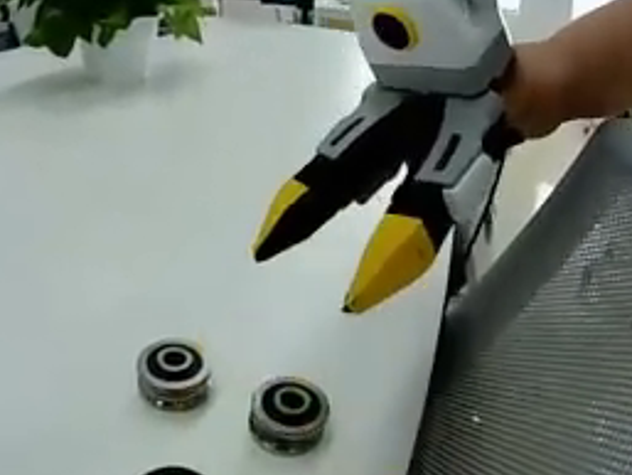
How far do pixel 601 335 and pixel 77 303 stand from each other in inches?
12.99

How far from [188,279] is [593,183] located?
29.3cm

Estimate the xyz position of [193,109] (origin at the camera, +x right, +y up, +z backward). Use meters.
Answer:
(-0.179, 0.193, -0.749)

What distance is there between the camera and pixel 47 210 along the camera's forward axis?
1.432 feet

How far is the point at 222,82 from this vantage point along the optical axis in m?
0.918

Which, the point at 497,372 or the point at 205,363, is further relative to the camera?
the point at 497,372

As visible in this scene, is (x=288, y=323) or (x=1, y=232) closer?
(x=288, y=323)

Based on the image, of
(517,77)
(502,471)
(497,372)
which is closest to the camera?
(502,471)

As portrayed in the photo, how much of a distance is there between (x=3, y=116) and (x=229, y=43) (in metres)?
0.760

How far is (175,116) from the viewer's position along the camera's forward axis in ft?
2.350

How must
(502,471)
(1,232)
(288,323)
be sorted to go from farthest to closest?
1. (1,232)
2. (288,323)
3. (502,471)

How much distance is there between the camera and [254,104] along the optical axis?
79.9 centimetres

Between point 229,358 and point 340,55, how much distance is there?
1125mm

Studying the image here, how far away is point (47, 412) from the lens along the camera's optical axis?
24.6cm

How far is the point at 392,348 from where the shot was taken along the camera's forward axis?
0.343 m

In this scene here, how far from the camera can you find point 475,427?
0.948 ft

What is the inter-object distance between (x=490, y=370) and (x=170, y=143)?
1.522 ft

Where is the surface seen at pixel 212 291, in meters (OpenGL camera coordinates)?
(-0.073, -0.039, -0.366)

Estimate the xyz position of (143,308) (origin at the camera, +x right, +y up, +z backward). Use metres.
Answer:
(-0.116, -0.049, -0.338)

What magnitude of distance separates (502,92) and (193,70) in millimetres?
842

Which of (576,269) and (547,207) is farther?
(547,207)

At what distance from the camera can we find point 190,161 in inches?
22.63

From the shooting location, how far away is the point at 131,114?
0.711 meters
